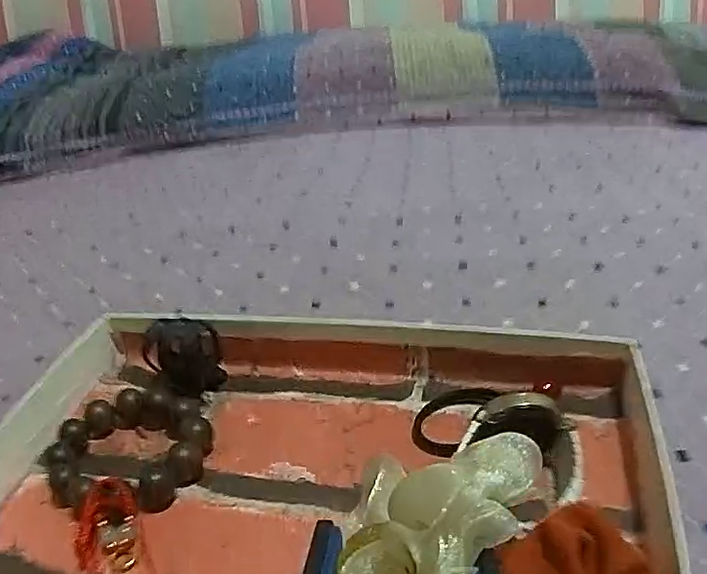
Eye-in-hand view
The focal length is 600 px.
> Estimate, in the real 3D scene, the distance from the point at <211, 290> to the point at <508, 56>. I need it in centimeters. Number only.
71.9
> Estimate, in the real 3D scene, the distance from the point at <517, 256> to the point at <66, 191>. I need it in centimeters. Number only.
72.2
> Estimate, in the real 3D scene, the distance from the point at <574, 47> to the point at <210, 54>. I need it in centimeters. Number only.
72.5
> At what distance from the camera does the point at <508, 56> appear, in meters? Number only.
0.949
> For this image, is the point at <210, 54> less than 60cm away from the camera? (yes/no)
no
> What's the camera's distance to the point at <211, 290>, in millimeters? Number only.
477
